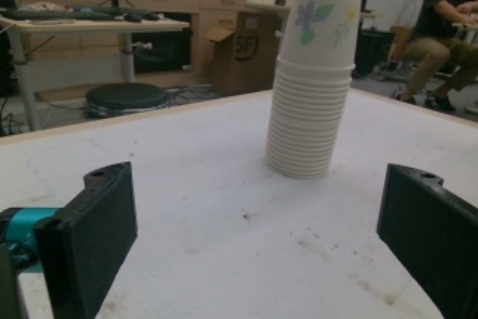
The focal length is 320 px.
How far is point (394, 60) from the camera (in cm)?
362.2
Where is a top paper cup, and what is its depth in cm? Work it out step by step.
Location: (319, 40)
Opposite edges: (284, 33), (357, 33)
Size in the image = 357 - 284 = 73 px
Real size ≈ 6.2 cm
Distance from the camera = focal length * real size / size in the image = 320 * 6.2 / 73 = 27.2 cm
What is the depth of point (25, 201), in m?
0.258
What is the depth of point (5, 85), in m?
1.820
